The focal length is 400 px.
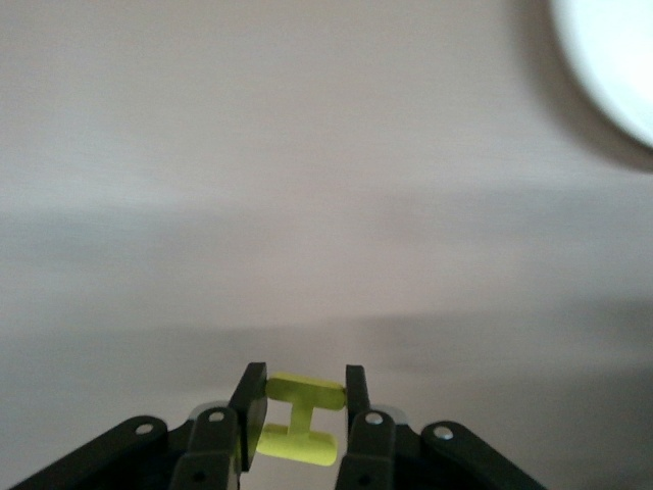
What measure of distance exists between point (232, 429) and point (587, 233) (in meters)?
0.227

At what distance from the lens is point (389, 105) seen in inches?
8.80

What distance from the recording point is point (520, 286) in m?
0.238

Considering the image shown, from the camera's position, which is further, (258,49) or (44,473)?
(258,49)

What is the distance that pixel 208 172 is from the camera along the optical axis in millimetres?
227

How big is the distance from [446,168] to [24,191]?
0.802 ft

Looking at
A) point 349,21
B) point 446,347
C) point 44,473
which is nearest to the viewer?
point 44,473

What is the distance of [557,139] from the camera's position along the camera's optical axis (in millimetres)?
227

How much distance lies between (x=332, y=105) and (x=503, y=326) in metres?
0.166

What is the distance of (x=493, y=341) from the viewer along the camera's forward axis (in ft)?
0.792

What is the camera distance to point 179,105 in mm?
222

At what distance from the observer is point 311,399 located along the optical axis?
5.68 inches

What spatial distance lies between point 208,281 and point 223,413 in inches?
4.99

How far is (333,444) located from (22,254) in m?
0.214

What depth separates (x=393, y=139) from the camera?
0.226m

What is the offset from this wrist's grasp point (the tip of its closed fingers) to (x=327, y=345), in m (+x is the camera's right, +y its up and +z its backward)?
(0.009, 0.004, -0.076)

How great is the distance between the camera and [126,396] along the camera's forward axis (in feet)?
0.796

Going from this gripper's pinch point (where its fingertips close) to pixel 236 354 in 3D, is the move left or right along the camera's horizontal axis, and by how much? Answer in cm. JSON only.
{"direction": "left", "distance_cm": 4.7}

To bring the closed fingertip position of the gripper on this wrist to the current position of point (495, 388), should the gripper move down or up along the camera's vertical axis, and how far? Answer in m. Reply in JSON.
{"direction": "down", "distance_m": 0.024}

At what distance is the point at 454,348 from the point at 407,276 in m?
0.054

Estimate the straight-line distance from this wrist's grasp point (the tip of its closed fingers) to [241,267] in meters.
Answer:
0.096

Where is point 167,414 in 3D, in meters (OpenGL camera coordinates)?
(-0.101, -0.103, -0.244)

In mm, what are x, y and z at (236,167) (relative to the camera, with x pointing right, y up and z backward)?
(-54, 47, -227)

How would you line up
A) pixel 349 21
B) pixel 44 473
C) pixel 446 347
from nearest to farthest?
1. pixel 44 473
2. pixel 349 21
3. pixel 446 347

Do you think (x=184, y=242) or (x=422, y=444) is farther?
(x=184, y=242)

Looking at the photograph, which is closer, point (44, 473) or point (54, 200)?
point (44, 473)

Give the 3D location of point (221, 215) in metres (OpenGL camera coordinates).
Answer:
(-0.063, 0.019, -0.230)
